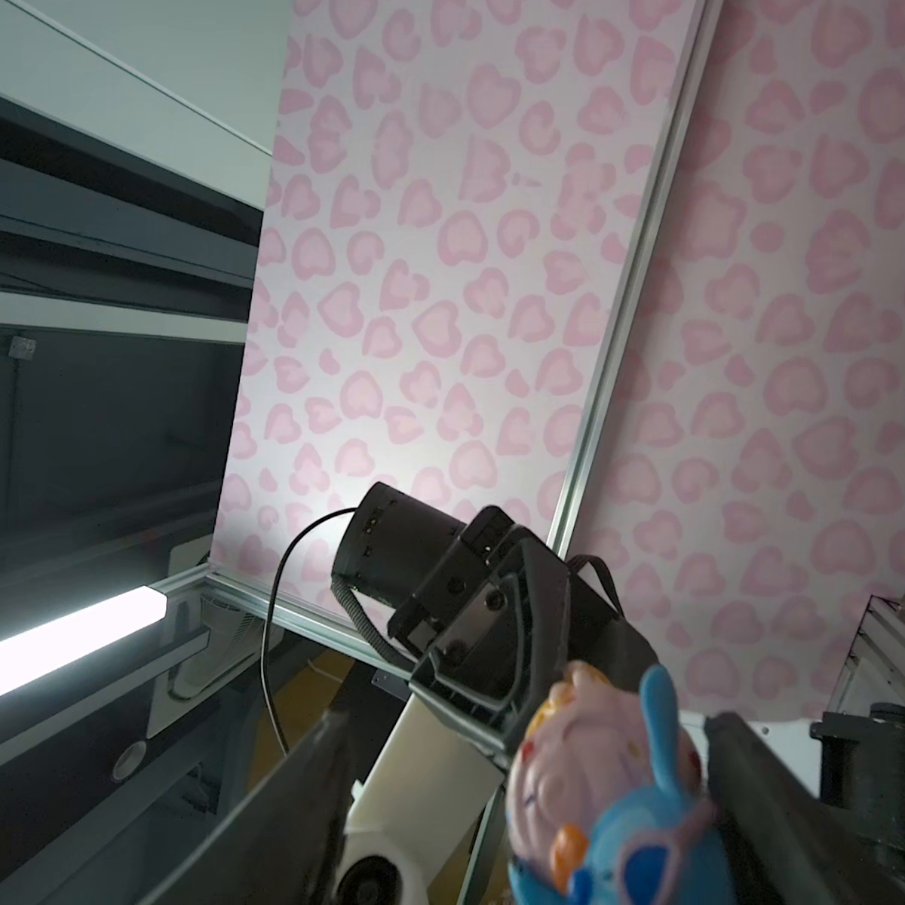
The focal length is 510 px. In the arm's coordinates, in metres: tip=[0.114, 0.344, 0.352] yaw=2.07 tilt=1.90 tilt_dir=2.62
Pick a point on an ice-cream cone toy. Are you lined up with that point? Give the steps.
Ice-cream cone toy: at (599, 783)
Where the gripper would land, going straight down: (528, 743)
Gap right in the picture ≈ -0.003 m
Gap up in the picture ≈ -0.016 m
Picture right, in the arm's axes = (cos(yaw), sin(yaw)) = (cos(2.07), sin(2.07)) = (-0.479, 0.878)
Picture up, in the arm's axes = (-sin(yaw), cos(yaw)) = (-0.878, -0.479)
Move = gap right × picture right + gap up × picture up = -0.003 × (-0.479, 0.878) + (-0.016) × (-0.878, -0.479) = (0.015, 0.005) m
Target = tip + move = (0.114, 0.344) + (0.015, 0.005) = (0.129, 0.349) m
Distance to move = √(0.015² + 0.005²) = 0.016 m
Lined up (within 0.02 m)? 0.016 < 0.02, so yes
